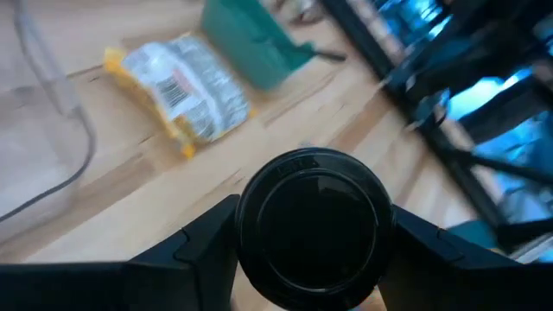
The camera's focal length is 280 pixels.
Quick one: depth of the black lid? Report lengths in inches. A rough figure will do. approximately 3 inches
